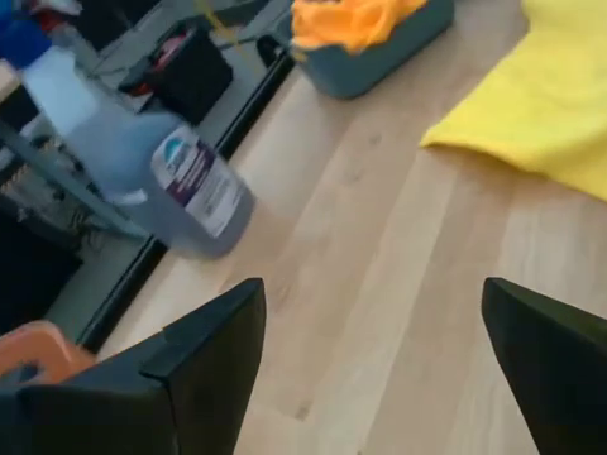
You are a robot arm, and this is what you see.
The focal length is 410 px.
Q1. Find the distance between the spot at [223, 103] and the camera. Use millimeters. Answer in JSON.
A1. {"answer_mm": 2768}

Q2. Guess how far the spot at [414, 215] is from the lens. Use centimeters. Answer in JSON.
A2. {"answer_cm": 33.8}

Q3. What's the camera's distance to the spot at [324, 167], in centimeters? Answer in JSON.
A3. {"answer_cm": 43.7}

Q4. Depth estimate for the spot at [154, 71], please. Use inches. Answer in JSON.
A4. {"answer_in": 100.6}

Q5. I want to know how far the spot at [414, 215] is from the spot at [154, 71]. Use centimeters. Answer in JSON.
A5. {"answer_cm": 260.0}

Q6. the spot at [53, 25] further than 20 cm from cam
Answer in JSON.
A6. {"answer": true}

